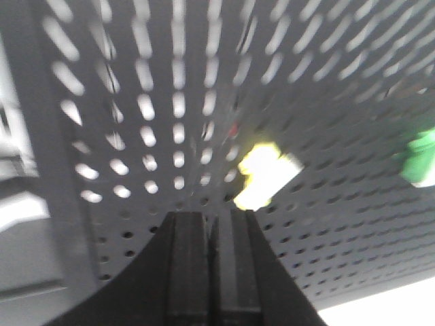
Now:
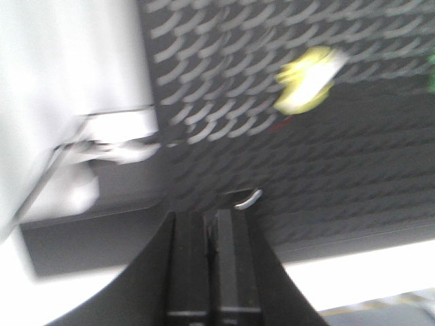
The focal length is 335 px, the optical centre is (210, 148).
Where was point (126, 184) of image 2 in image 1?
[27, 286]
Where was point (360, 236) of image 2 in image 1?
hidden
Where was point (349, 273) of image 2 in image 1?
out of view
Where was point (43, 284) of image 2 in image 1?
out of view
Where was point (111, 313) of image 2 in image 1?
on the gripper
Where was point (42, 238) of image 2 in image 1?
out of view
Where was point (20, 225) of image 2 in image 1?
out of view
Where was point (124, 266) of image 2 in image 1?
out of view
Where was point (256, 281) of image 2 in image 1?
on the gripper
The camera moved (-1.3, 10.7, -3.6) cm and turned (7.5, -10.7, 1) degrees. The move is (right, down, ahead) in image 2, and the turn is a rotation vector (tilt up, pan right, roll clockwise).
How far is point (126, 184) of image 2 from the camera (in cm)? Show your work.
Same point in image 1: (27, 286)
Lens distortion: small
Corrected for the turn = (27, 286) rotated by (-7.5, 10.7, -1) degrees = (96, 329)
Shift in y = 329 - 184 = 145 px
Pixels from centre = 329 - 148 = 181 px
Depth = (focal length * move down - pixels from centre * move ahead) / shift = (335 * 10.7 - 181 * (-3.6)) / 145 = (3584.5 - (-651.6)) / 145 = 4236.1 / 145 = 29.2 cm
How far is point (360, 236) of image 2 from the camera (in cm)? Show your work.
Same point in image 1: hidden, so can't triangulate
Depth by eye: about 30.4 cm
